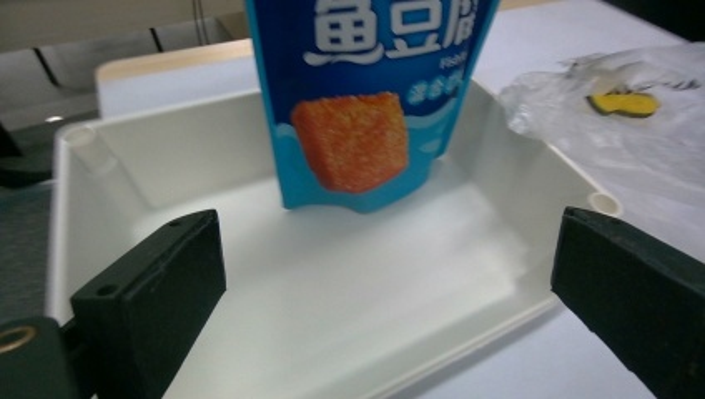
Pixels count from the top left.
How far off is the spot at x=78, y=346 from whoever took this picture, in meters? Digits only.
0.059
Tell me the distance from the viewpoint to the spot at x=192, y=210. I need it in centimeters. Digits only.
29.3
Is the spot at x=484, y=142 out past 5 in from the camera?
Yes
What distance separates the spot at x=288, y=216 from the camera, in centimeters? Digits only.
29.2
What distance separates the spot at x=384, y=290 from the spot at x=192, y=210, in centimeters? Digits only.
16.7
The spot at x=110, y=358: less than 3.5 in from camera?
Yes
